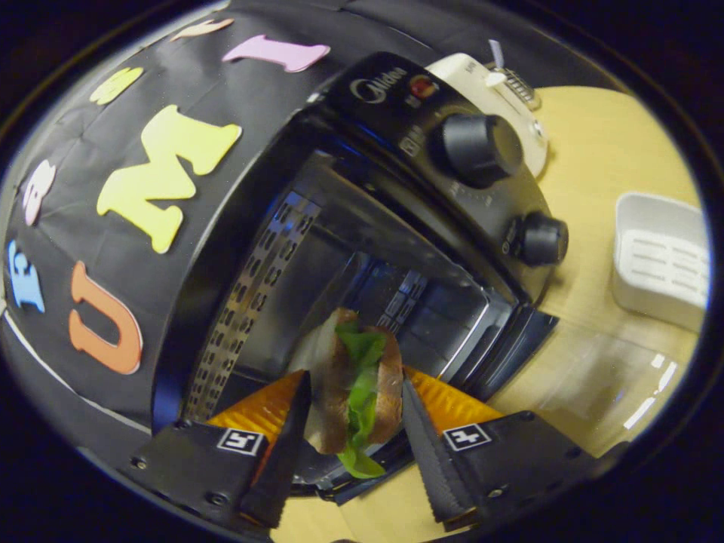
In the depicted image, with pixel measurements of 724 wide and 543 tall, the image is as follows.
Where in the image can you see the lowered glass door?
(580, 392)

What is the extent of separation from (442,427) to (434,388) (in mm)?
36

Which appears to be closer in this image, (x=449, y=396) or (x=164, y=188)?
(x=449, y=396)

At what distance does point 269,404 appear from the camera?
8.1cm

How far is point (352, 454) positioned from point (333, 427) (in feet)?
0.08

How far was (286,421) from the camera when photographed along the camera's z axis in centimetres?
7.0

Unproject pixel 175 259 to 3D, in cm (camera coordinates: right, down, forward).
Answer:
(-39.9, -3.4, 40.5)

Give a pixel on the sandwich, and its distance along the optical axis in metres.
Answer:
(358, 392), 0.103 metres

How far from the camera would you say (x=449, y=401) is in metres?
0.08

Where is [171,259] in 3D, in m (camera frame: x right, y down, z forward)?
(-0.408, -0.032, 0.402)

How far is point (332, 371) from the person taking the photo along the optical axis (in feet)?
0.35

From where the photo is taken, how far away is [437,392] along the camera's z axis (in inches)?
3.70

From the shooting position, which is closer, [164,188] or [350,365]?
[350,365]

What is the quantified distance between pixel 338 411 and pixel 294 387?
0.03m

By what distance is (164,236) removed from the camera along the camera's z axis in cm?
38.8

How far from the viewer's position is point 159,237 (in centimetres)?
38.4

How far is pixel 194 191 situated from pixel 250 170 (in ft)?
1.60

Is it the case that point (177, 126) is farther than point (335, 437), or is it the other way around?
point (177, 126)

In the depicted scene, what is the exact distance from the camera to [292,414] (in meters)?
0.08
